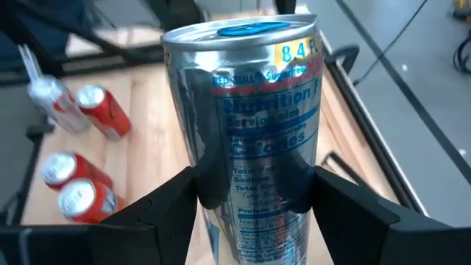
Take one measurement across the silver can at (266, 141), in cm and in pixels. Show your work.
Real size ≈ 4.6 cm
Opposite edges: (189, 151), (317, 135)
Size in the image = √((317 - 189)² + (151 - 135)²) = 129 px
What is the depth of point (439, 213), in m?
1.254
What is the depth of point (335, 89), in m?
0.606
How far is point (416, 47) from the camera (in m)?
1.969
